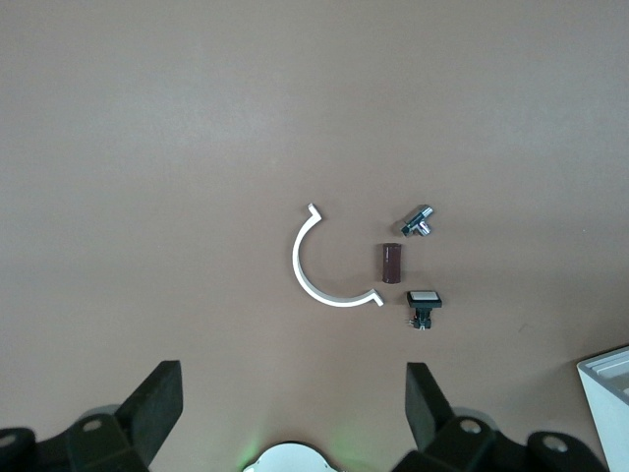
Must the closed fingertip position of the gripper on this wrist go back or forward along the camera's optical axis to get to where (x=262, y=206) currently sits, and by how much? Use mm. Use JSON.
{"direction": "forward", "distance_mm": 455}

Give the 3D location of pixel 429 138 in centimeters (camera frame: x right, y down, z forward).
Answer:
(17.3, -15.7, 58.6)

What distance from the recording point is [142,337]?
26.65 inches

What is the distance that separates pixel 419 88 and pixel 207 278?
1.498ft

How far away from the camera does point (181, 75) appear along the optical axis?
58.2cm

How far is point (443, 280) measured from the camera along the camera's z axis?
2.071ft

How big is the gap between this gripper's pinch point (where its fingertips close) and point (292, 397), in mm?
571

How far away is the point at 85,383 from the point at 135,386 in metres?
0.096

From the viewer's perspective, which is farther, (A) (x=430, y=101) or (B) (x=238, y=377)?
(B) (x=238, y=377)

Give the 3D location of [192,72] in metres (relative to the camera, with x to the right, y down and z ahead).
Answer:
(-0.193, -0.258, 0.581)

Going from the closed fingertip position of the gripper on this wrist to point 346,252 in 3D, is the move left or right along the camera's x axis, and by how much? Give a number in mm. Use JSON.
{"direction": "right", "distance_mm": 58}

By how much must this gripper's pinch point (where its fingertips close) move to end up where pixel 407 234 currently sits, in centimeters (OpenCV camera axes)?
(15.3, -7.1, 44.2)

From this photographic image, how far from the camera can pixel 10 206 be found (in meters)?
0.638

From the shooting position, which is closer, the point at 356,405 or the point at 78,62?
the point at 78,62

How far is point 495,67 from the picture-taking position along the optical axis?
0.561 metres

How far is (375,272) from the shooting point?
24.94 inches

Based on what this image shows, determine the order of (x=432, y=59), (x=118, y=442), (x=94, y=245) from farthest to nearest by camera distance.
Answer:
1. (x=94, y=245)
2. (x=432, y=59)
3. (x=118, y=442)

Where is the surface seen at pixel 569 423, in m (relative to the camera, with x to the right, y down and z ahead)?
(0.450, 0.327, 0.675)

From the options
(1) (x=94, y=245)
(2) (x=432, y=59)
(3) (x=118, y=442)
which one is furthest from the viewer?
(1) (x=94, y=245)

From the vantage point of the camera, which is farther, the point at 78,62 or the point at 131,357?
the point at 131,357

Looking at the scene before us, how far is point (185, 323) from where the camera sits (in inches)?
26.27

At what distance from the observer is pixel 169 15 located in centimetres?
56.6

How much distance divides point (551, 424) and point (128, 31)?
964 millimetres

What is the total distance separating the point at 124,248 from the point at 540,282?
2.292 feet

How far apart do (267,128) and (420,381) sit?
0.524 m

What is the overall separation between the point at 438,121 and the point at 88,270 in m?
0.632

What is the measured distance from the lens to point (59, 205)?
63.3cm
